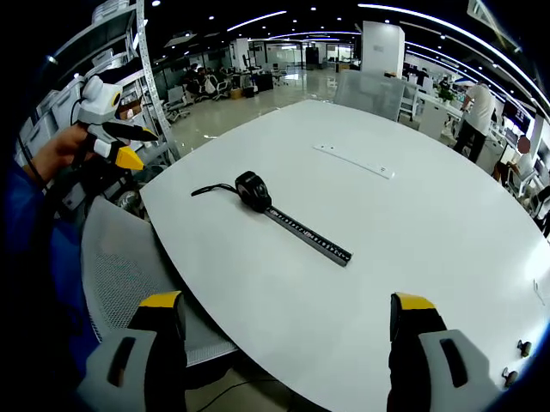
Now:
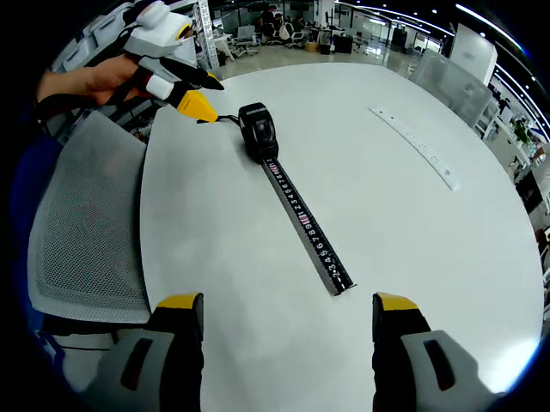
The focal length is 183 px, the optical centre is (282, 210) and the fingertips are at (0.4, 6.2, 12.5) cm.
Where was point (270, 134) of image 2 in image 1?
[265, 191]
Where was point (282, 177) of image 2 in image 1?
[281, 215]
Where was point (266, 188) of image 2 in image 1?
[275, 226]
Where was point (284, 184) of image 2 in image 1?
[286, 219]
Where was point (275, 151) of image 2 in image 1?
[270, 201]
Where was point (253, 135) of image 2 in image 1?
[255, 195]
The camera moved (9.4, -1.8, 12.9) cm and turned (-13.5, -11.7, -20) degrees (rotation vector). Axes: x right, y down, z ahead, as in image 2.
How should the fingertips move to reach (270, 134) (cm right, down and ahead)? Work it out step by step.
Same point in image 1: (265, 191)
Lens distortion: small
Corrected for the turn = (265, 191) rotated by (13.5, 11.7, 20) degrees = (318, 148)
Disparity in x = 318 - 270 = 48 px
Pixels from centre = 318 - 282 = 36 px
Depth = (focal length * move right - pixels from centre * move ahead) / disparity = (183 * 9.4 - 36 * 12.9) / 48 = (1720.2 - 464.4) / 48 = 1255.8 / 48 = 26.2 cm
Right of the camera ≈ -1.8 cm
Down from the camera ≈ -11.7 cm
From the fingertips = (right, down, depth) - fingertips = (-1.8, -11.7, 26.2) - (0.4, 6.2, 12.5) = (-2.2, -17.9, 13.7) cm
Between the fingers? no
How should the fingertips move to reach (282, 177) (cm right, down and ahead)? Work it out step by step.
Same point in image 1: (281, 215)
Lens distortion: small
Corrected for the turn = (281, 215) rotated by (13.5, 11.7, 20) degrees = (325, 178)
Disparity in x = 325 - 282 = 43 px
Pixels from centre = 325 - 282 = 43 px
Depth = (focal length * move right - pixels from centre * move ahead) / disparity = (183 * 9.4 - 43 * 12.9) / 43 = (1720.2 - 554.7) / 43 = 1165.5 / 43 = 27.1 cm
Right of the camera = (x - centre x) * depth / focal length = (282 - 282) * 27.1 / 183 = 0.0 cm
Down from the camera = (y - centre y) * depth / focal length = (177 - 210) * 27.1 / 183 = -4.9 cm
From the fingertips = (right, down, depth) - fingertips = (0.0, -4.9, 27.1) - (0.4, 6.2, 12.5) = (-0.4, -11.1, 14.6) cm
Between the fingers? no
